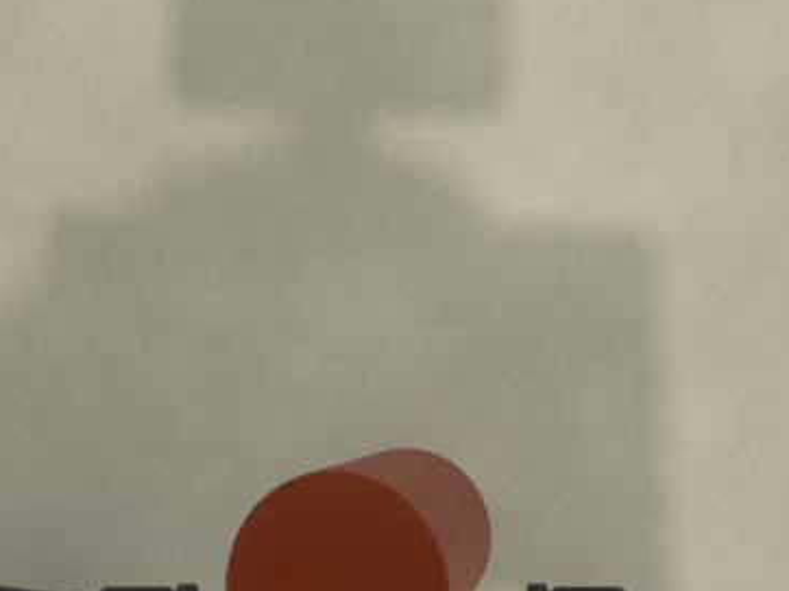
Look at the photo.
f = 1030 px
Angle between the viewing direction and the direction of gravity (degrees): 12
